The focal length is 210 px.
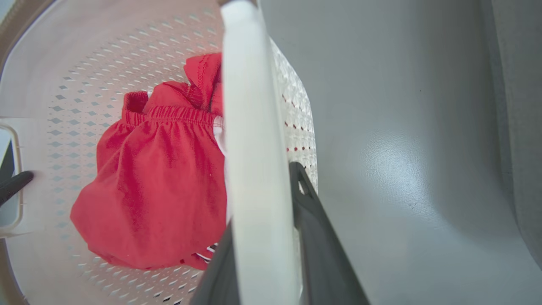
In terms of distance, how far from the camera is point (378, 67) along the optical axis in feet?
0.58

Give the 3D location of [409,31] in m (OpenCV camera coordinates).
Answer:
(0.116, -0.100, 0.171)

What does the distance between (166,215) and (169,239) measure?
0.02 m

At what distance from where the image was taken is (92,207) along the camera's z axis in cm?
14.6

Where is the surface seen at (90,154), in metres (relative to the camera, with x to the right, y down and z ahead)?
(-0.182, 0.005, 0.200)

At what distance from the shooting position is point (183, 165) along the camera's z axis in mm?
143

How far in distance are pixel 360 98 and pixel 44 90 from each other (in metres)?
0.27

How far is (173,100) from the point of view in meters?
0.16

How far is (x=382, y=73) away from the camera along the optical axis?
17.6 cm

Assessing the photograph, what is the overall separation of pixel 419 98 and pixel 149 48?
0.23 meters

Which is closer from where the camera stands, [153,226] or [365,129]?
[153,226]

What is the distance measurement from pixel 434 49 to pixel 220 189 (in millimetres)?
206

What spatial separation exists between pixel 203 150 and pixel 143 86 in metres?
0.11

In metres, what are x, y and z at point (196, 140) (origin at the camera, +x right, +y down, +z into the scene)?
(-0.055, -0.007, 0.150)

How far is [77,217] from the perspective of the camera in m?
0.15

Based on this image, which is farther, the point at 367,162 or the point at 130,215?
the point at 367,162

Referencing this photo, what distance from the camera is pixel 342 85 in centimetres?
19.1

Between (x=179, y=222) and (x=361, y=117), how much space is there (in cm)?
16.8

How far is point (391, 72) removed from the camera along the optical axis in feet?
0.57

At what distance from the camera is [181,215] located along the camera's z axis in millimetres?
137

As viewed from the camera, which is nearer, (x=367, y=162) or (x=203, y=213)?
(x=203, y=213)
